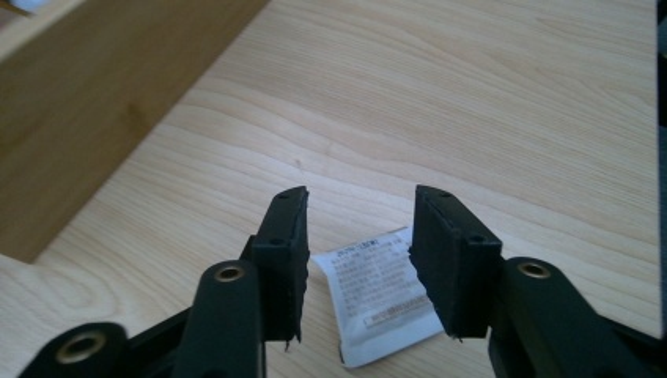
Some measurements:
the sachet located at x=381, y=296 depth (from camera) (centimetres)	14
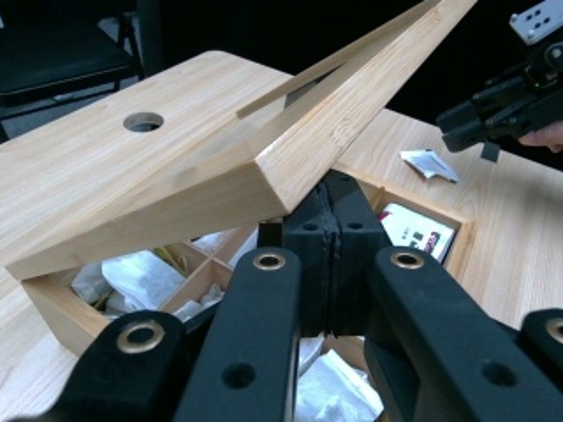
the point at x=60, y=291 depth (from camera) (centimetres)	22
